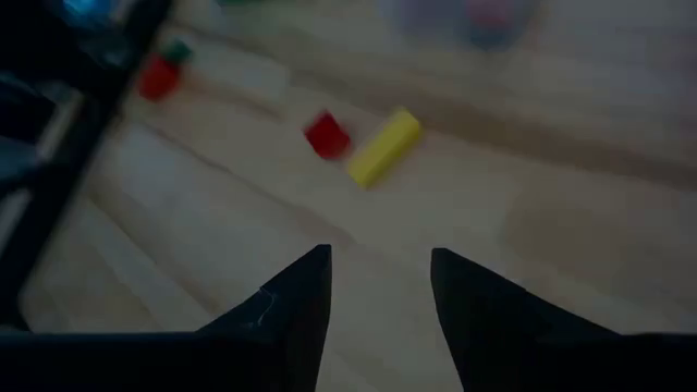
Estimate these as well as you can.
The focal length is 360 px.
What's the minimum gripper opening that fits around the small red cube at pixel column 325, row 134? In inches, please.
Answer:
1.7 inches.
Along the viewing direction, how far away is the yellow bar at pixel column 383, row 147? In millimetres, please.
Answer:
303 millimetres.
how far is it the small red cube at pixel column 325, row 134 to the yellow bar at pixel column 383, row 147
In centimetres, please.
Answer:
5.7 centimetres.
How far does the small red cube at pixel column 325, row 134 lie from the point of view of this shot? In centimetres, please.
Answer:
32.3 centimetres.
